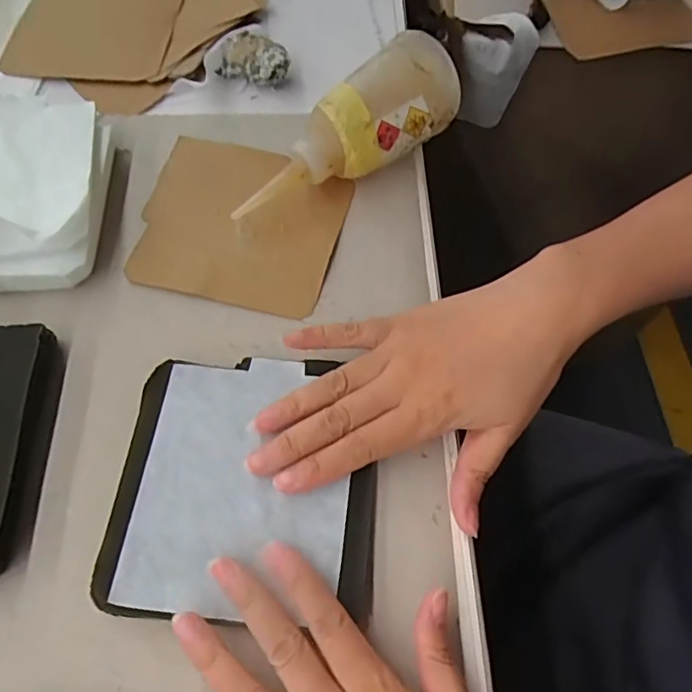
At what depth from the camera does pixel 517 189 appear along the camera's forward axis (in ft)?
2.226

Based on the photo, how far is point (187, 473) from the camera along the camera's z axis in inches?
11.70

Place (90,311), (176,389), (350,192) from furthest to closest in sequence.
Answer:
(350,192) > (90,311) > (176,389)

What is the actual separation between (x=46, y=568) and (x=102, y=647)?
50 millimetres

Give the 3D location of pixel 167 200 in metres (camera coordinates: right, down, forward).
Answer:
(-0.123, -0.101, 0.394)

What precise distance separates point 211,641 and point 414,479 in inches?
4.91

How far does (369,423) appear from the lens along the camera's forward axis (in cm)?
29.5

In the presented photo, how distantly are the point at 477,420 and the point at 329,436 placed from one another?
7.6 cm

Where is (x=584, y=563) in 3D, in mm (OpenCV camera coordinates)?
(169, 155, 405)

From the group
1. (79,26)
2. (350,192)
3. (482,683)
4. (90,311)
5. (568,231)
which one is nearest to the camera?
(482,683)

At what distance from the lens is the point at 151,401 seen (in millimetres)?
320

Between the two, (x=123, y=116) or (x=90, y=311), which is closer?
(x=90, y=311)

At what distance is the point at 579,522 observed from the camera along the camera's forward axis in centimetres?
43.3

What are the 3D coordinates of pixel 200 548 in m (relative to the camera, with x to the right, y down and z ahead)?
(-0.072, 0.100, 0.282)

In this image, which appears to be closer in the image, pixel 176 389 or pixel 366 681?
pixel 366 681

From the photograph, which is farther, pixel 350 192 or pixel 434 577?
pixel 350 192

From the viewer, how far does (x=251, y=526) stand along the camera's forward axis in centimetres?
28.6

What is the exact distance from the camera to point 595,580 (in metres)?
0.387

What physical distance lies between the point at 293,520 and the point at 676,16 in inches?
21.52

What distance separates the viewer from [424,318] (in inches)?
12.43

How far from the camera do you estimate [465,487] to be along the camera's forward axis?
28.4cm

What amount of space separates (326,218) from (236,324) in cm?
9.5

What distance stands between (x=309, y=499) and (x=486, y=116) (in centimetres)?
43.4
